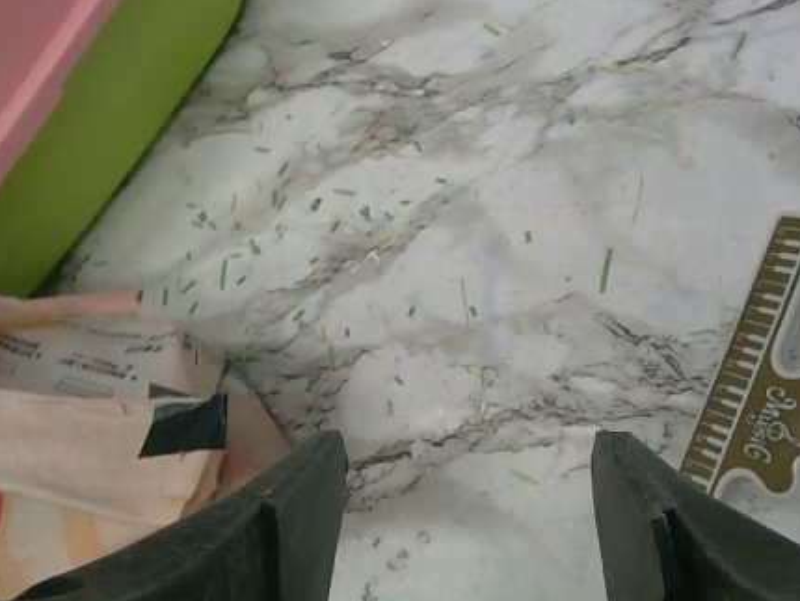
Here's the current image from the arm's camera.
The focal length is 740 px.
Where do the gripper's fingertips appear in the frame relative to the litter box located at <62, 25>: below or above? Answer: Below
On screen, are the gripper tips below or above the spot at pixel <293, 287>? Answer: Below
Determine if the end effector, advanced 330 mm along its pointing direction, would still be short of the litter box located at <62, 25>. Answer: No
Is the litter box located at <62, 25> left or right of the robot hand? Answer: left
